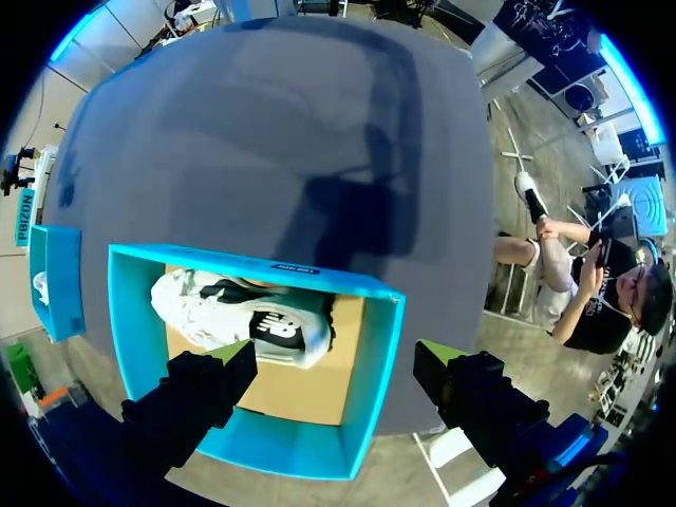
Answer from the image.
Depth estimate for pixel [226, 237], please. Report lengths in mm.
326 mm
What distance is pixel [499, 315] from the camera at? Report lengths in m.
1.065 m
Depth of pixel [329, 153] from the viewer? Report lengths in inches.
13.0 in
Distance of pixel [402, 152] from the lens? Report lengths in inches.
13.3 in
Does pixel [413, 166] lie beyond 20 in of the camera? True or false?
false
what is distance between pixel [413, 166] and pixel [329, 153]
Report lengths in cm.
14.3 cm
